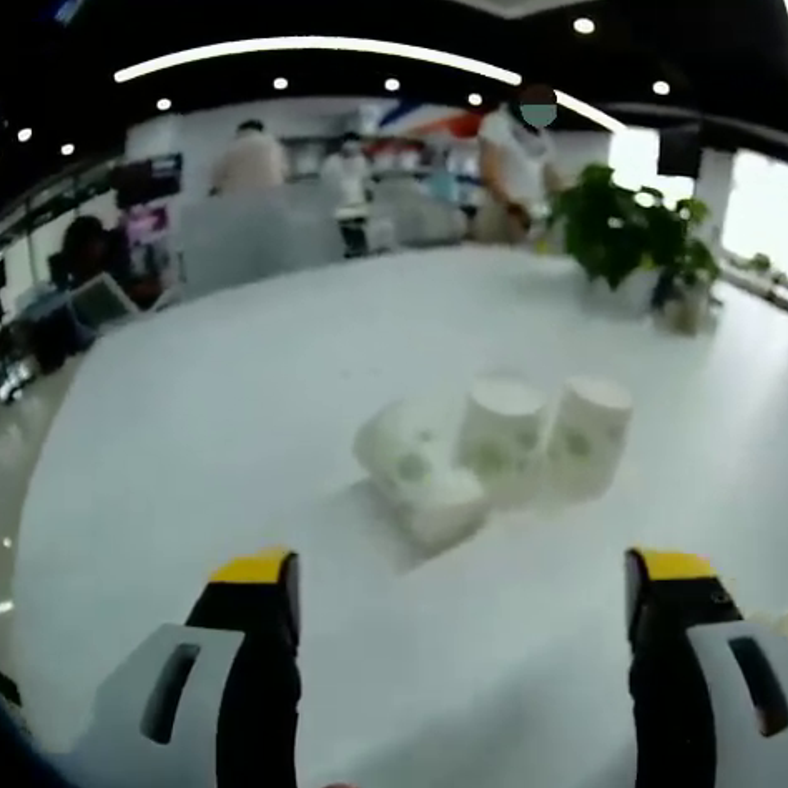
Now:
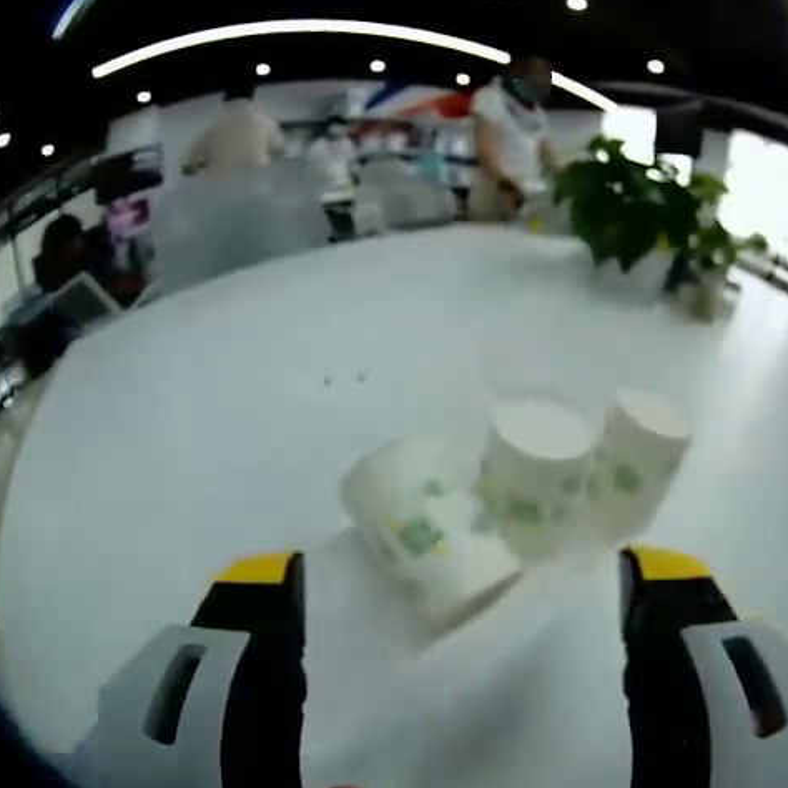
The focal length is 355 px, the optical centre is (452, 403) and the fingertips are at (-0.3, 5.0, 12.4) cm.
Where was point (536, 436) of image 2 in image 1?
[524, 422]
